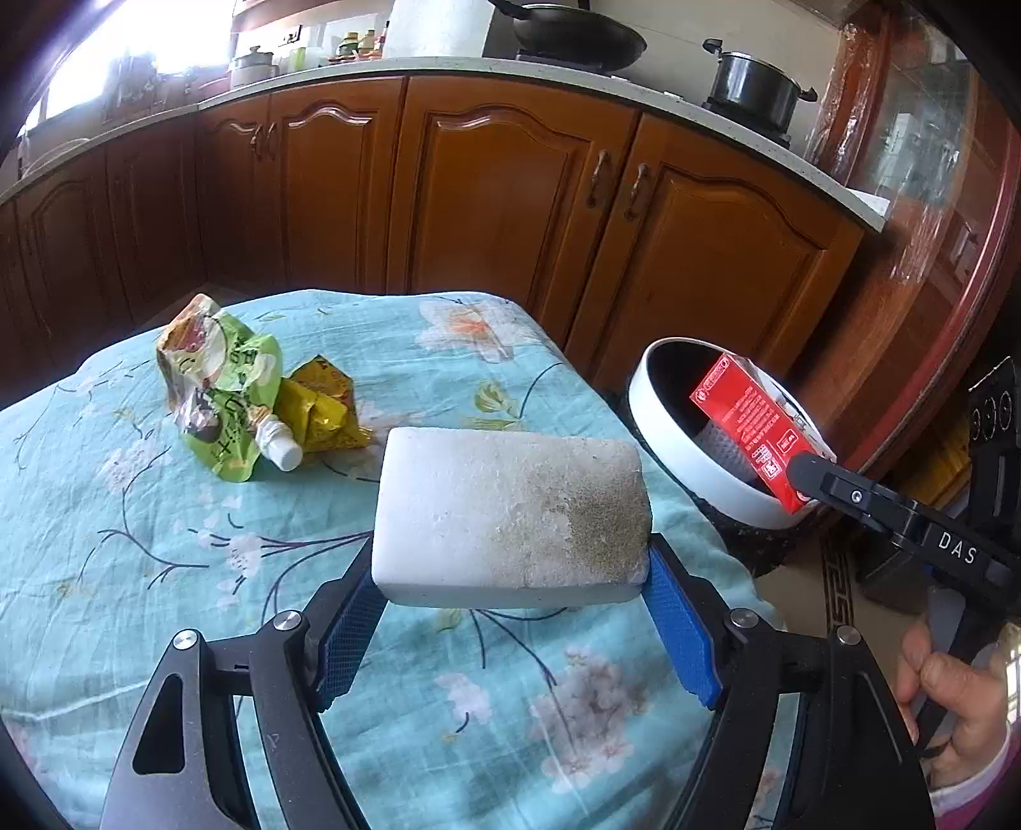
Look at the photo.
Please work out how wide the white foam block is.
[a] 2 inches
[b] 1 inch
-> a
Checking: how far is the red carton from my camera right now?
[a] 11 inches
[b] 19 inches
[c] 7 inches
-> c
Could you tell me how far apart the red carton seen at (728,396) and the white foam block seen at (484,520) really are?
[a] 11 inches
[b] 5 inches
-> b
